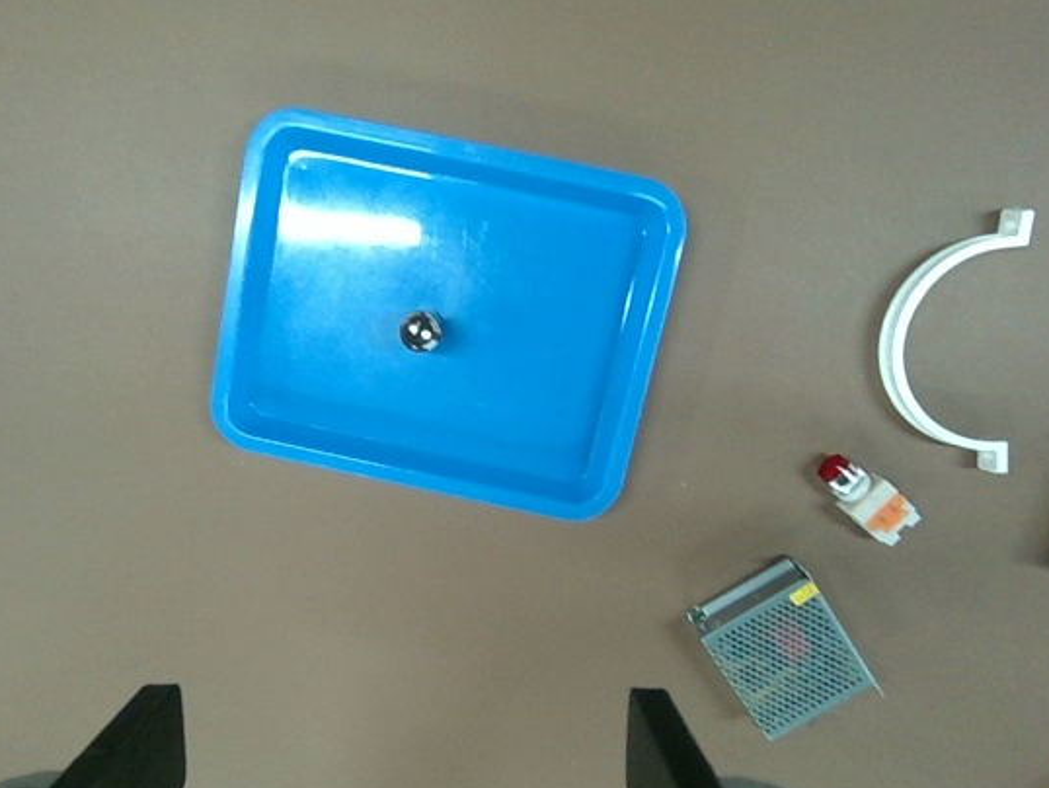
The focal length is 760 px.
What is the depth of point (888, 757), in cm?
65.8
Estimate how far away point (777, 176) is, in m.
0.574
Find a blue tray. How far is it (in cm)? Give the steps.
Pixel: (443, 315)
Endpoints: (230, 271), (654, 358)
Size in pixels = sqrt((654 - 230)^2 + (358 - 271)^2) = 433 px
Physical size ≈ 33.6 cm
Distance from the camera = focal length * physical size / size in pixels = 760 * 33.6 / 433 = 59.0 cm
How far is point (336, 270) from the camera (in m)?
0.606
